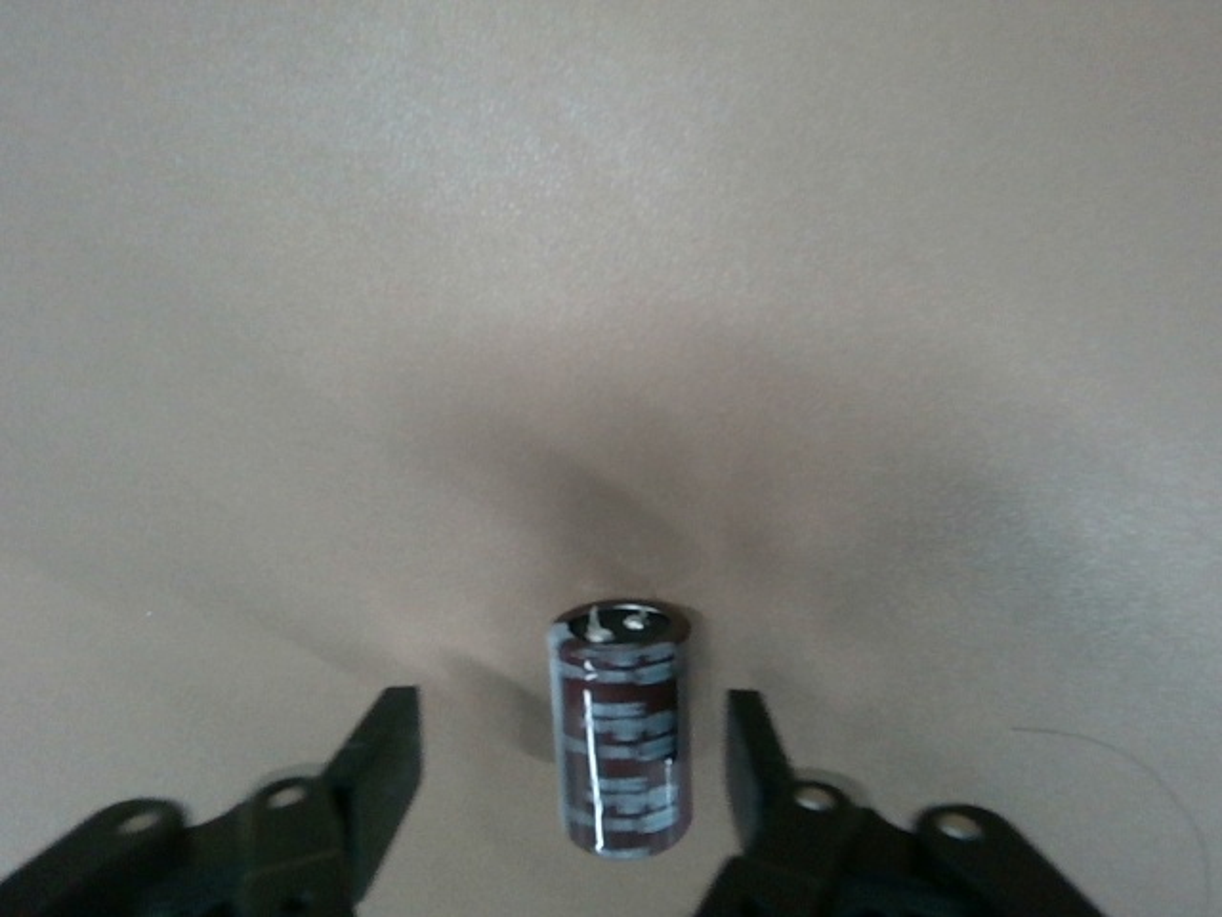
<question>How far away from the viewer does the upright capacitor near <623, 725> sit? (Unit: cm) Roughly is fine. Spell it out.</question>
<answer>fifteen centimetres</answer>
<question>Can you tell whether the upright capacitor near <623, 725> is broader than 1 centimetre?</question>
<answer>yes</answer>
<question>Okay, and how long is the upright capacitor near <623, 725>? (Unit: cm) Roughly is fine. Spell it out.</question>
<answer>five centimetres</answer>
